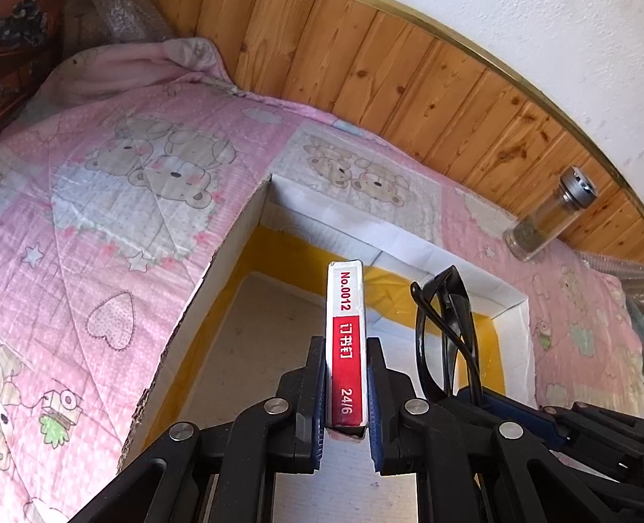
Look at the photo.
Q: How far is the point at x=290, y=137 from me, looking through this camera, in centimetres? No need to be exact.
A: approximately 43 centimetres
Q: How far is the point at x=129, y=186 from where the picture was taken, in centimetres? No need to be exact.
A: approximately 29 centimetres
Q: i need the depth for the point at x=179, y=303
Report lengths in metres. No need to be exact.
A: approximately 0.25 metres
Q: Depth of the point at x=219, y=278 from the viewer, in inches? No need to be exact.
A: approximately 7 inches
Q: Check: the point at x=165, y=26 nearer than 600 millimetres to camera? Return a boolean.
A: true
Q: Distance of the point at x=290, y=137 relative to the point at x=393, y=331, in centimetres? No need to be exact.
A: approximately 31 centimetres
